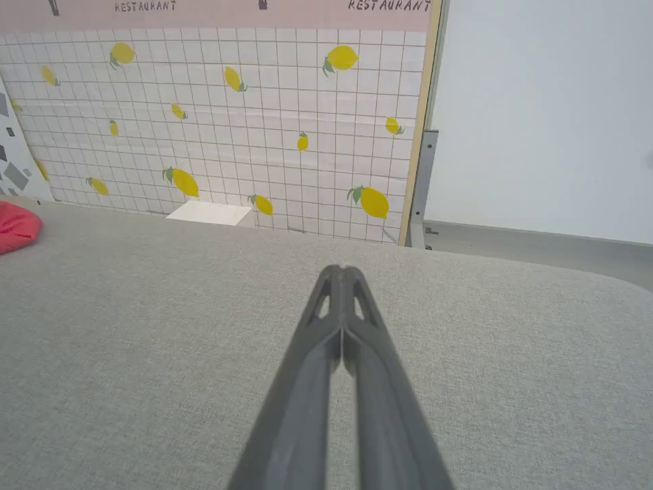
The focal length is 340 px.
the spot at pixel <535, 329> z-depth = 322 mm
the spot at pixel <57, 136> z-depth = 1074 mm
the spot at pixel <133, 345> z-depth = 295 mm
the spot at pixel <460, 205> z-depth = 1093 mm
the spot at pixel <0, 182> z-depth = 1261 mm
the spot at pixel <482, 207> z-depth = 1082 mm
